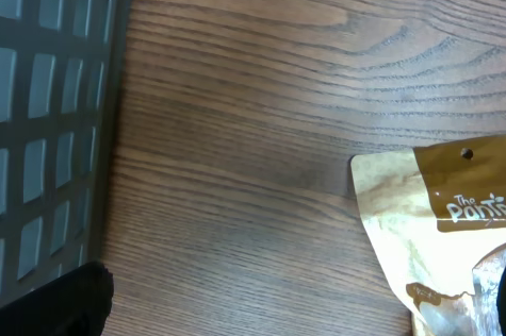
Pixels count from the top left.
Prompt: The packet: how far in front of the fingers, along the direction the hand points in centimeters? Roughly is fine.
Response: 11cm

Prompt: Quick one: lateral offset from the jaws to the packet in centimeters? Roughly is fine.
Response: right: 11cm

